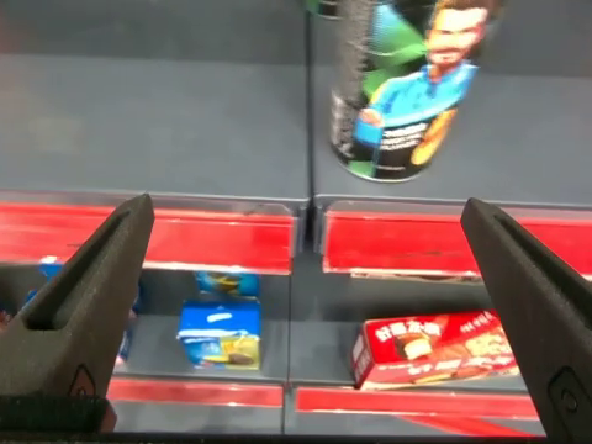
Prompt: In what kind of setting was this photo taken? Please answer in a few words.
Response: Store-style shelves with packaged goods

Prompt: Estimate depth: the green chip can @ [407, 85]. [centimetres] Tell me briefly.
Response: I'd estimate 20.7 cm.

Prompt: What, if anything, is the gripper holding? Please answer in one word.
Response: Nothing

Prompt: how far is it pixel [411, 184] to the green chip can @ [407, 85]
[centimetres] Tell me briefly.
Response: roughly 7.0 cm

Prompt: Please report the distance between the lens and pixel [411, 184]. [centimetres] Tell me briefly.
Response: Roughly 25.7 cm from the viewpoint.

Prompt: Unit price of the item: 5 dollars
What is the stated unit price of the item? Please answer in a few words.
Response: 5 dollars

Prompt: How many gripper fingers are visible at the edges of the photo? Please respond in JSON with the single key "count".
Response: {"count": 2}

